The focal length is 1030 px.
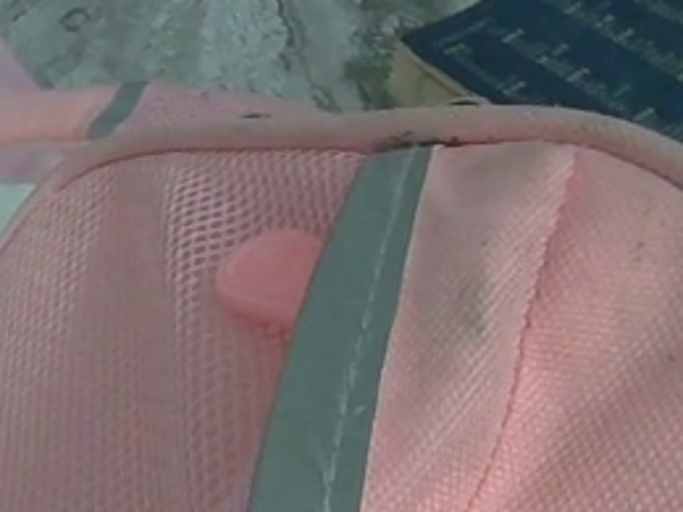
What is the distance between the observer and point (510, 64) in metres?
0.40

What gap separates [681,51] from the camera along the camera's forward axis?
1.355 feet

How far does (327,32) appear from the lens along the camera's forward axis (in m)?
0.44

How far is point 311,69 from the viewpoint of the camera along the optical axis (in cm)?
42.9

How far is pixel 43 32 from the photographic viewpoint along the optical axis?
43.3cm

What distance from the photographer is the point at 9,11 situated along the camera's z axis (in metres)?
0.44

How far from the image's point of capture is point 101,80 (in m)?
0.42

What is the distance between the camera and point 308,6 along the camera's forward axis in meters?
0.45

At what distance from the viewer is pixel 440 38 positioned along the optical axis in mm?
411
